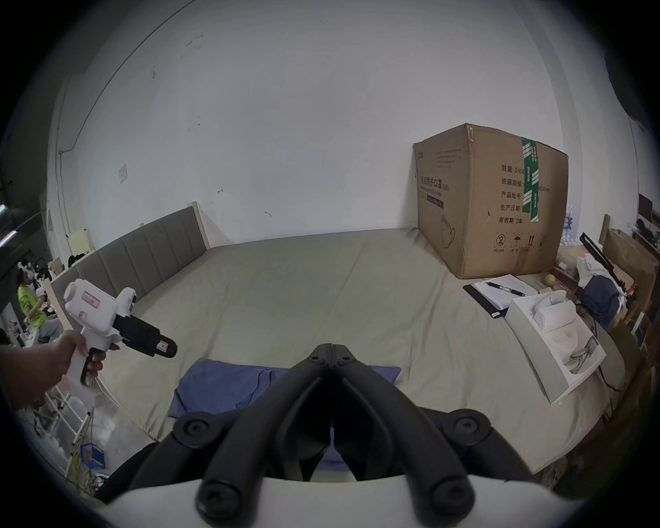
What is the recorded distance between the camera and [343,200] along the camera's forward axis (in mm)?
1108

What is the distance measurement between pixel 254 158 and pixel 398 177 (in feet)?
2.869

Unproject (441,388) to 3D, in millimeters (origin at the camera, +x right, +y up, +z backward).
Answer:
(206, -228, -274)

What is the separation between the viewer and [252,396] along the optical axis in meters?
0.304

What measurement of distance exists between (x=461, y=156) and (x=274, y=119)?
101.8cm

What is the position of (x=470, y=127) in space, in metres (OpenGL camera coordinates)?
(0.391, 0.380, -0.358)

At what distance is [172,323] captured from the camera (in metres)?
0.527

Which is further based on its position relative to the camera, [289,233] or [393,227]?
[289,233]

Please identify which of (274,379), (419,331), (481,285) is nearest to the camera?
(274,379)

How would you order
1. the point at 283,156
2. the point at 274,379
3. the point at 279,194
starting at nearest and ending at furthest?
the point at 274,379 < the point at 283,156 < the point at 279,194

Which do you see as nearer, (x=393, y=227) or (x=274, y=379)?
(x=274, y=379)

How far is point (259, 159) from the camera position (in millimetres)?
1045

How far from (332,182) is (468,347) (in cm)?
102.6

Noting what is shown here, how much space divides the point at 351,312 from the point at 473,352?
32.1 centimetres

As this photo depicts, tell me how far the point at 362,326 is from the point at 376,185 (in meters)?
0.862

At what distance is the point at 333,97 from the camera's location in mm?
831

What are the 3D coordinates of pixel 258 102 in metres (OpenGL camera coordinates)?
(-0.432, 0.984, -0.871)

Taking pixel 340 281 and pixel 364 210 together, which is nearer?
pixel 340 281

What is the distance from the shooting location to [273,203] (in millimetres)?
1167

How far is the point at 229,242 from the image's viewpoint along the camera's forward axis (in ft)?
4.376

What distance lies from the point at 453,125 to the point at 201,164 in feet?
5.429

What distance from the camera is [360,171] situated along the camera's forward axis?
1.018m

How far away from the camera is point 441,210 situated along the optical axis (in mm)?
691
